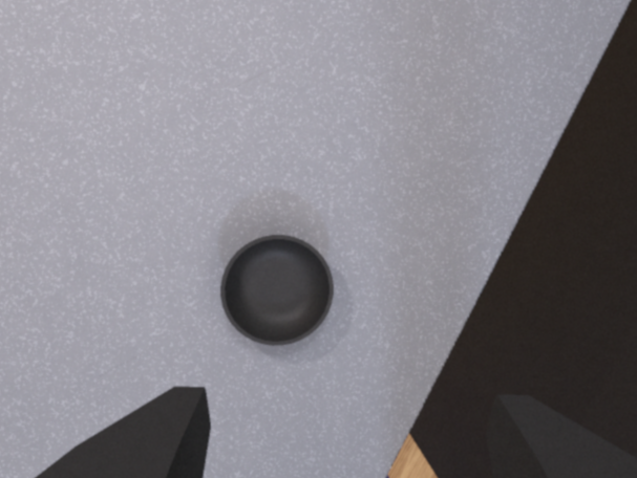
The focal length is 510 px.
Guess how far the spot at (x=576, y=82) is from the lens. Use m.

0.393 metres.

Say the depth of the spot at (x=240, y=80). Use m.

0.359 metres.

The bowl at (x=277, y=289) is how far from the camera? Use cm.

37.6 centimetres.

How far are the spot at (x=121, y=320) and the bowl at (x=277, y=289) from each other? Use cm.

11.5 centimetres.

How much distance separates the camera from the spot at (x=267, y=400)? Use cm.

38.9 centimetres.

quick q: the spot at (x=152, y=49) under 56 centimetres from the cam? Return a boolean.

True

